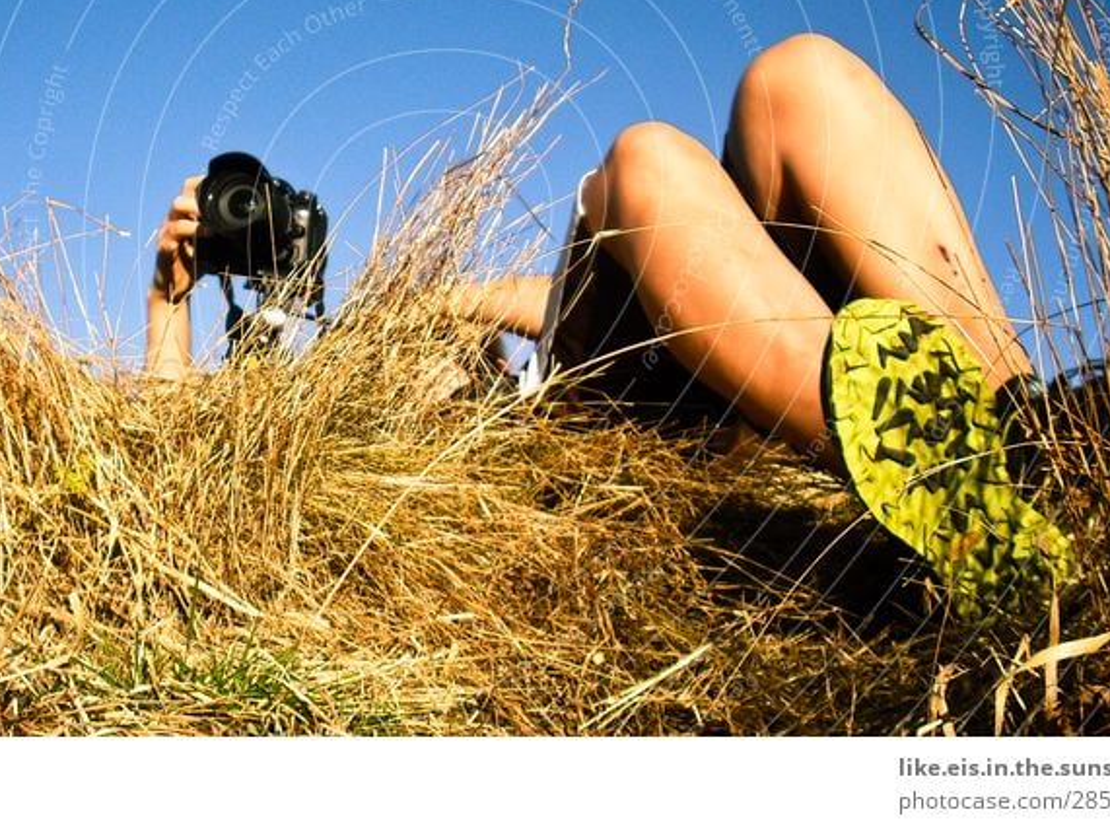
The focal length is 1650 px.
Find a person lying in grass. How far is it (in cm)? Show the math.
Pixel: (778, 308)
Edges: (187, 183), (1035, 385)
Apparent size = sqrt((1035 - 187)^2 + (385 - 183)^2) = 872 px
Physical size ≈ 95.0 cm
Depth = focal length * physical size / apparent size = 1650 * 95.0 / 872 = 179.8 cm
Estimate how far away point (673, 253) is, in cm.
184.1
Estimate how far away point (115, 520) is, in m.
1.611
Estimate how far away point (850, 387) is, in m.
1.535
